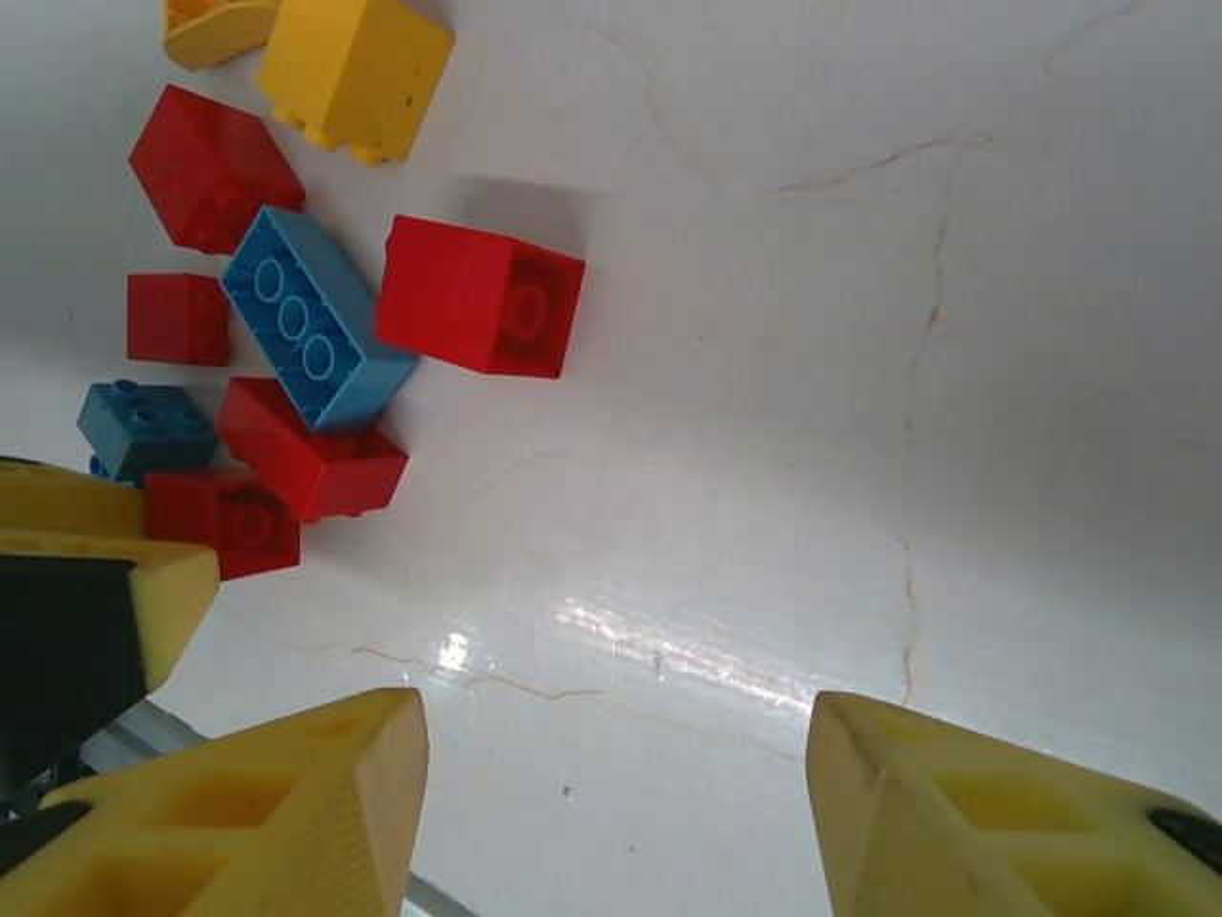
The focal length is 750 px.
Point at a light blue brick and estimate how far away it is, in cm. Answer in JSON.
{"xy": [302, 300], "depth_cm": 21.5}
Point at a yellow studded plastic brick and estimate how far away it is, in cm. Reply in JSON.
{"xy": [350, 75], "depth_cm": 19.4}
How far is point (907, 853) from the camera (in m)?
0.065
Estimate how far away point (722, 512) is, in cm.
18.0
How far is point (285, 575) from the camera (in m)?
0.262
